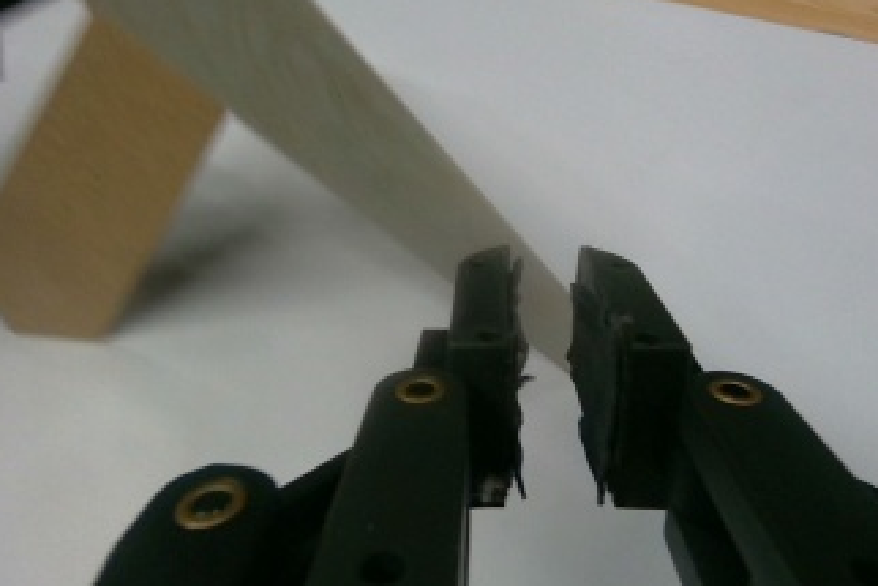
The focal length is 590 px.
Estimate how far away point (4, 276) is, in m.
0.244
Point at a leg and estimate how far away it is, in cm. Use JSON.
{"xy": [85, 203], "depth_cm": 21.7}
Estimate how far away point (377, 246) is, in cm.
26.2
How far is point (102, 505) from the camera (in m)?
0.204
